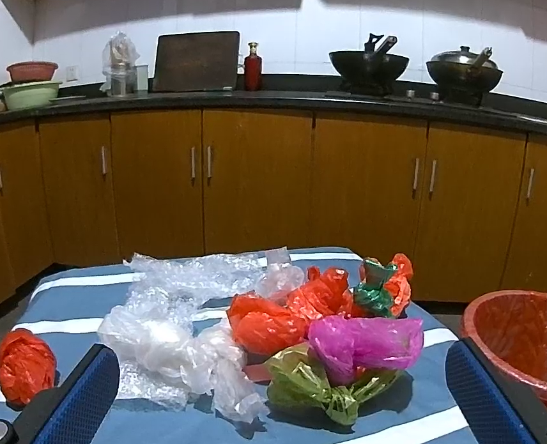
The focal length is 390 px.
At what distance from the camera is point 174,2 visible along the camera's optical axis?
1.72m

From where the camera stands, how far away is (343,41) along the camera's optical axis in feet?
5.43

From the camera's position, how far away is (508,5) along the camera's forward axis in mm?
1450

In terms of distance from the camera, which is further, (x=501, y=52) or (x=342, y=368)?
(x=501, y=52)

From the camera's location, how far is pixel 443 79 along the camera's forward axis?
1.37m

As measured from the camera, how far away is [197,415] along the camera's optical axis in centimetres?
32.9

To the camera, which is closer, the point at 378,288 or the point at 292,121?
the point at 378,288

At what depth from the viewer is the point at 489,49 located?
1.06 metres

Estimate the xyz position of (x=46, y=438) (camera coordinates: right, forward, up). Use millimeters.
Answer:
(-49, 65, -46)

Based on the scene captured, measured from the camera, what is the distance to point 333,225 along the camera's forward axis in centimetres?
134.9

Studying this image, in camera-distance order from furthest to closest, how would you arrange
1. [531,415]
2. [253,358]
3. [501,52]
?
[501,52] → [253,358] → [531,415]

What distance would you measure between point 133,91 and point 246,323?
65.07 inches

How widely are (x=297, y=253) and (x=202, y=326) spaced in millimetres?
269

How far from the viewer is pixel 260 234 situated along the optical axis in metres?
1.40

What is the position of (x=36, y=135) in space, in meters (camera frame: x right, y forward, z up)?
(-0.998, 1.413, 0.369)

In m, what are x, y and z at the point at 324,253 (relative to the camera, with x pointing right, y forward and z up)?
(0.090, 0.694, -0.055)

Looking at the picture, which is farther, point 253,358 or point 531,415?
point 253,358

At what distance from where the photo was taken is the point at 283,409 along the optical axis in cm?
34.0

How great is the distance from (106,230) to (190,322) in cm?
118.3

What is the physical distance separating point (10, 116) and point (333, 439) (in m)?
1.55

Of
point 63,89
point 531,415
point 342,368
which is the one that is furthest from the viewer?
point 63,89

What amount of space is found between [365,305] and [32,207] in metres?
1.53

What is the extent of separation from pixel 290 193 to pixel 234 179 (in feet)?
0.66
